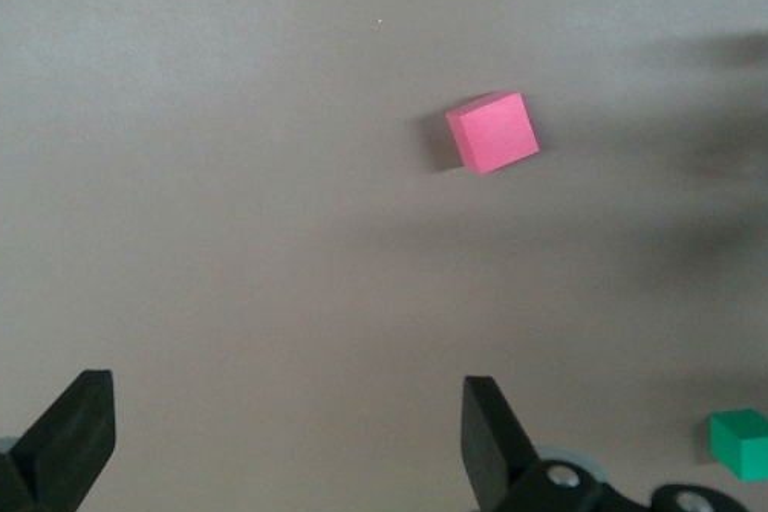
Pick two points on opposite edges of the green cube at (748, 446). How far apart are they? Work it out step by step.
True size ≈ 7.4 cm
Endpoints: (748, 410), (748, 480)
Size in pixels = 480 − 410 = 70 px
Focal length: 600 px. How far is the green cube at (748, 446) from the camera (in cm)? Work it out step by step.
Distance = focal length × true size ÷ size in pixels = 600 × 7.4 ÷ 70 = 63.4 cm
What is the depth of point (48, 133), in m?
0.602
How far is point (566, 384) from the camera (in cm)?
65.8
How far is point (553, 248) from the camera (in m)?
0.630
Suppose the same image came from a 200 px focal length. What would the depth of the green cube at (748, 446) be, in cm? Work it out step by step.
Distance = focal length × true size ÷ size in pixels = 200 × 7.4 ÷ 70 = 21.1 cm
